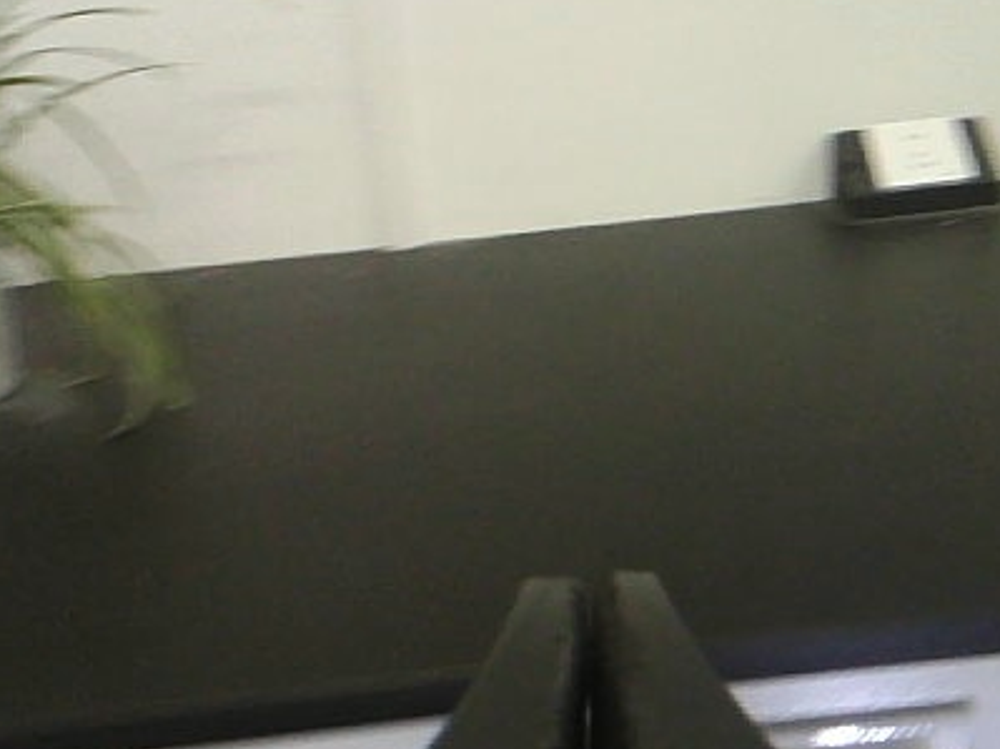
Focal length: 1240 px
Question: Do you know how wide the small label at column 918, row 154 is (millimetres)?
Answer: 96 mm

